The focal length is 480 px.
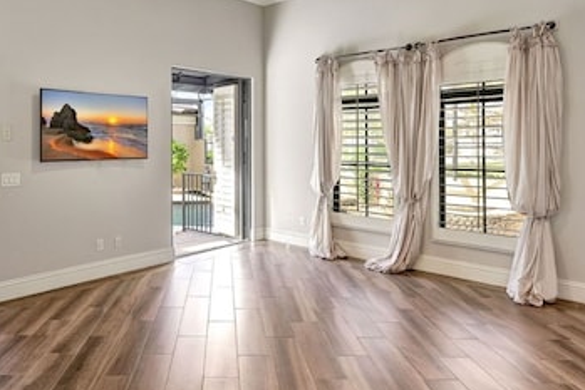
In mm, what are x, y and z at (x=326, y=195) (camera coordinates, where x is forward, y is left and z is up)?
(6272, -378, 27)

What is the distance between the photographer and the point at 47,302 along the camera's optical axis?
4.19 m

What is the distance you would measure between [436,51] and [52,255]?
14.7 feet

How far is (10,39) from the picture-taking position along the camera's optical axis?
396 cm

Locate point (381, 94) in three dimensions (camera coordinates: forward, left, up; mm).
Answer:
(5674, -979, 1175)

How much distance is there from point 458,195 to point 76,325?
3.98 m

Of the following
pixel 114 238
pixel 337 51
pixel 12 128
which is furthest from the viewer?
pixel 337 51

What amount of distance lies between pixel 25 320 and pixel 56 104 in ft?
6.53

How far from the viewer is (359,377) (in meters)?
3.22

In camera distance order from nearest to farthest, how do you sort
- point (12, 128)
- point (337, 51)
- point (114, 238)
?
point (12, 128)
point (114, 238)
point (337, 51)

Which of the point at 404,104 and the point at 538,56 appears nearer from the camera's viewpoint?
the point at 538,56

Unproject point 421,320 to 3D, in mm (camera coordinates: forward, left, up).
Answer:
(4267, -992, -983)

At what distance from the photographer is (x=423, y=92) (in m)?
5.45

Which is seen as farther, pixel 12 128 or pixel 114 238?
pixel 114 238

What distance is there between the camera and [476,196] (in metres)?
5.35

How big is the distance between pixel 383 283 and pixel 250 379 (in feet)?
8.13

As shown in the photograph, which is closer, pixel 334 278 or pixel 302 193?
pixel 334 278

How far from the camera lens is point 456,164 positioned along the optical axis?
5.43 metres

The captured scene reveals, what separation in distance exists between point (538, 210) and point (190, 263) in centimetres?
358

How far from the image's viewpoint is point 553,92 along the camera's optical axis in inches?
186

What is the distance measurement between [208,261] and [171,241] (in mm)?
505

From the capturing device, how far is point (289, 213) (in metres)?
6.85

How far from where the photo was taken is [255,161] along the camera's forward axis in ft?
22.6
